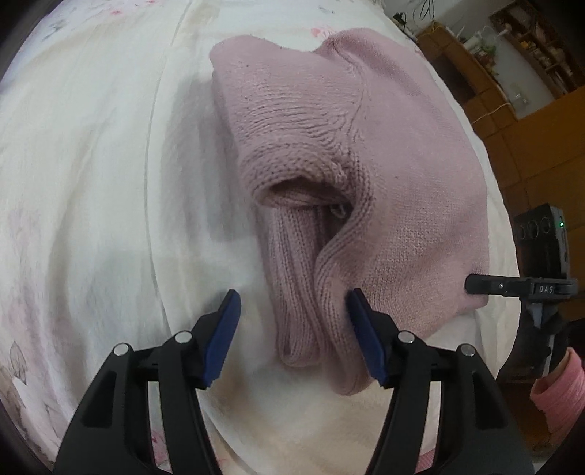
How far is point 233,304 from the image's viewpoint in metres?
0.099

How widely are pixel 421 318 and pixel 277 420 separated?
0.105 metres

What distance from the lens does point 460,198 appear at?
118 millimetres

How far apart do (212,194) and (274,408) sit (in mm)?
125

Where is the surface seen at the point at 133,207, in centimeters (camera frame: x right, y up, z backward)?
(-8.4, 1.7, -9.5)

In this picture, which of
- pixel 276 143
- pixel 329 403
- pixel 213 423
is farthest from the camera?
pixel 329 403

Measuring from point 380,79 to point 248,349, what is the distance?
0.677 ft

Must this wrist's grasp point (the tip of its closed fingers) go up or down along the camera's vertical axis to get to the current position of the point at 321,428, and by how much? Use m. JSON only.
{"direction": "down", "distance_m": 0.088}

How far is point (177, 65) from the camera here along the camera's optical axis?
131 mm

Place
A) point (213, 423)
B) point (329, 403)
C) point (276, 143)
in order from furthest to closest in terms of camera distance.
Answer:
point (329, 403), point (213, 423), point (276, 143)

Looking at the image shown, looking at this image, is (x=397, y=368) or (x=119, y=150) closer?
(x=397, y=368)

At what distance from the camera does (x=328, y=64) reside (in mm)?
115

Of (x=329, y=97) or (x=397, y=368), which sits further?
(x=329, y=97)

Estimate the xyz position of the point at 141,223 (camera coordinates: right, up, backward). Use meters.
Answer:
(-0.078, 0.008, -0.095)

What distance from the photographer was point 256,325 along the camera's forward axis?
0.356ft

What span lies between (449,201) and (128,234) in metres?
0.186

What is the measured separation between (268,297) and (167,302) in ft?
0.171

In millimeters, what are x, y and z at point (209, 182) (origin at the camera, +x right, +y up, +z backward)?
(-47, 32, -116)

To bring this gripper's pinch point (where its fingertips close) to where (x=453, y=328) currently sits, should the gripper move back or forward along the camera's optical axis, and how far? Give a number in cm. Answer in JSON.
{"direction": "forward", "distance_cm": 4.5}

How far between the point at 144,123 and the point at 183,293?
0.114 m

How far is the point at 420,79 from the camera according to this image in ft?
0.447

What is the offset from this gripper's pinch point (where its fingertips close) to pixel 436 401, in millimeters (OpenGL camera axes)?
(150, -136, -22)

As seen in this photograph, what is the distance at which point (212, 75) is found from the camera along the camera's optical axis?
0.142 metres

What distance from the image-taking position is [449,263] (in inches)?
4.63

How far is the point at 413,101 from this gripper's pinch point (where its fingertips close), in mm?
170

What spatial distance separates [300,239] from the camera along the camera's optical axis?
3.76 inches

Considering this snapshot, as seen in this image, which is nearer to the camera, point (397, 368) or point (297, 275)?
point (397, 368)
